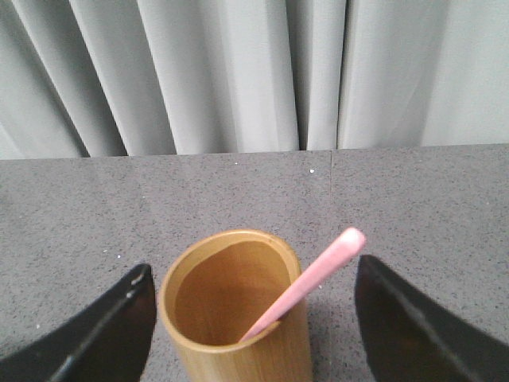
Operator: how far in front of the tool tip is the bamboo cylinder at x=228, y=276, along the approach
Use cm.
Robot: 12.5cm
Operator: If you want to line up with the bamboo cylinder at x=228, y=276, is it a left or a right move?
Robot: left
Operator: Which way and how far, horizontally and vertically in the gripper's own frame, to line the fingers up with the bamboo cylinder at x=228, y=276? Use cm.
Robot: left 2.0cm, then down 8.1cm
